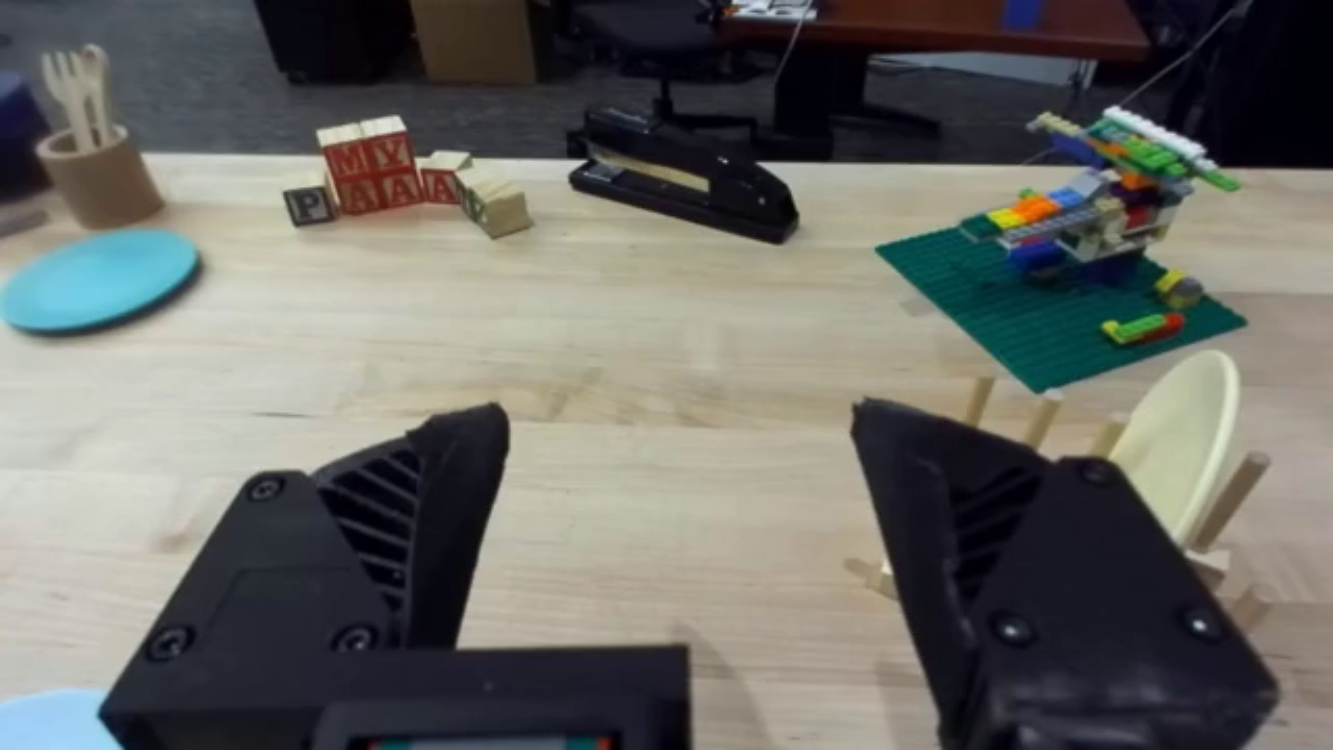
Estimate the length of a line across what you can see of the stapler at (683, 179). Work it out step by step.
Actual size ≈ 5.9 cm
Edge pixels: (674, 214), (696, 134)
Size in the image = √((696 - 674)² + (214 - 134)²) = 83 px
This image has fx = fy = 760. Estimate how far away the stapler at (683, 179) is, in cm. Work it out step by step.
Depth = focal length × actual size / size in the image = 760 × 5.9 / 83 = 54.0 cm
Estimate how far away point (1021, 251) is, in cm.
48.3
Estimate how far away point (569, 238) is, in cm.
54.9
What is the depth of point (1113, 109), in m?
0.447
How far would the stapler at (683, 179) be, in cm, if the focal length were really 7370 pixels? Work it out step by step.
Depth = focal length × actual size / size in the image = 7370 × 5.9 / 83 = 523.9 cm
